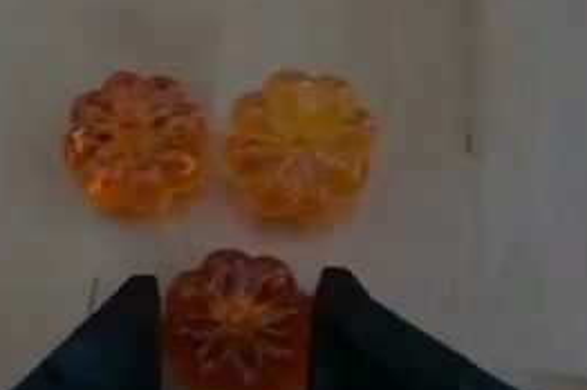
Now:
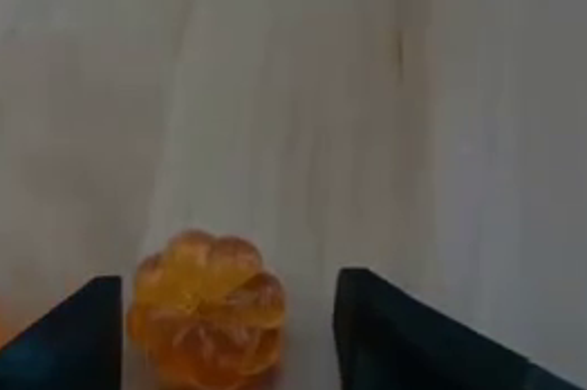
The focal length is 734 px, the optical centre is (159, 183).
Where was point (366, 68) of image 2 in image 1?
out of view
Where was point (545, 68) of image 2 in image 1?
out of view
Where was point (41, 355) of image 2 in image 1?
on the gripper
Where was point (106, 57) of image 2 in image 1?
out of view
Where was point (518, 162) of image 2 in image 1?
[549, 6]
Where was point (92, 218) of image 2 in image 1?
[136, 59]
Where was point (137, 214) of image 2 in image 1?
[182, 54]
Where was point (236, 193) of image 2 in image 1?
[281, 34]
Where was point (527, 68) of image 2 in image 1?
out of view
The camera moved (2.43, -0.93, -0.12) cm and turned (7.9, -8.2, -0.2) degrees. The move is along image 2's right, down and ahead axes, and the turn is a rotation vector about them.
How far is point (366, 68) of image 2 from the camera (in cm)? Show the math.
Match in image 1: out of view, so can't triangulate
Depth by eye ≈ 12.4 cm
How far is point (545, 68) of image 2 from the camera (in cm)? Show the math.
Match in image 1: out of view, so can't triangulate
Depth by eye ≈ 11.6 cm
